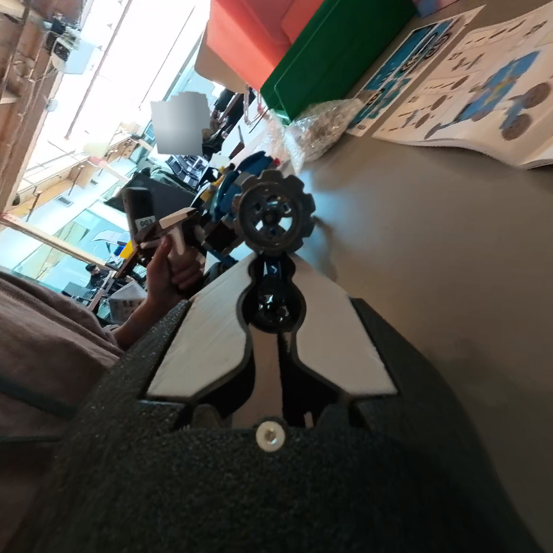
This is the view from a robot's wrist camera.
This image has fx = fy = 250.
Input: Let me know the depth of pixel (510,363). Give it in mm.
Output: Approx. 116 millimeters
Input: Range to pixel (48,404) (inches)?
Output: Approx. 9.6 inches
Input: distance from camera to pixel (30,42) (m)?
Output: Approx. 3.512 meters
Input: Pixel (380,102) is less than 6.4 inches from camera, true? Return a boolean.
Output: False
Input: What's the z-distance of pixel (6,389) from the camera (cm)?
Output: Approx. 23.0 centimeters
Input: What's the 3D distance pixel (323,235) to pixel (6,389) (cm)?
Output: Approx. 34.1 centimeters
